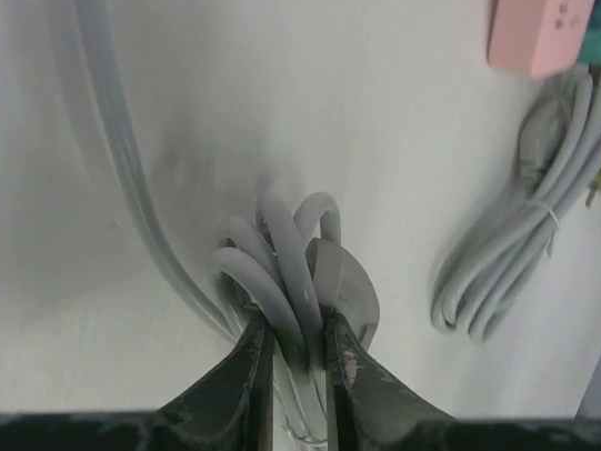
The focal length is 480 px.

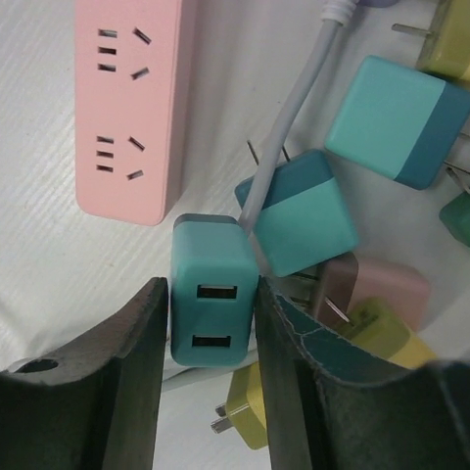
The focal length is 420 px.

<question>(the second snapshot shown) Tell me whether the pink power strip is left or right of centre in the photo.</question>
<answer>Left.</answer>
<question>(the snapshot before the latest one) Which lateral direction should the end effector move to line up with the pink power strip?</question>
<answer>Right.</answer>
